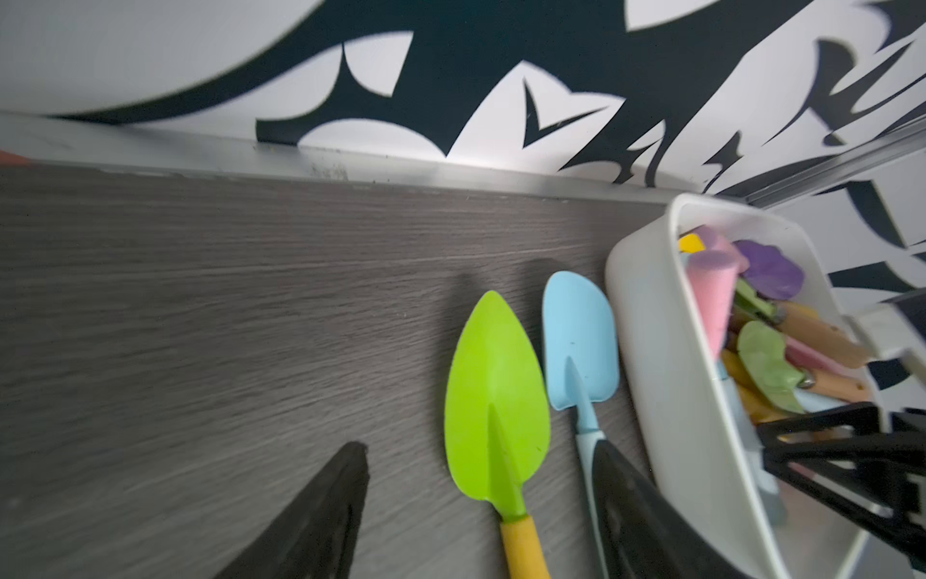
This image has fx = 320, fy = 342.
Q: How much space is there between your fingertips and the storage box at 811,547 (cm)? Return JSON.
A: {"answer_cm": 28}
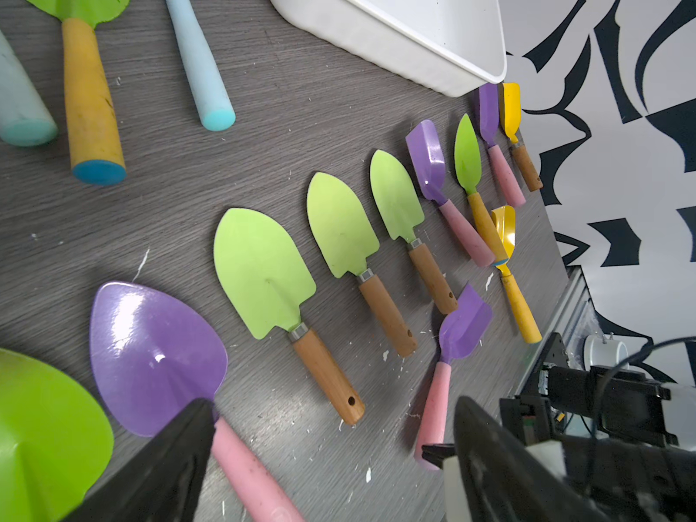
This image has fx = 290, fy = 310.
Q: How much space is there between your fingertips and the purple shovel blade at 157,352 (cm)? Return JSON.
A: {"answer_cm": 15}
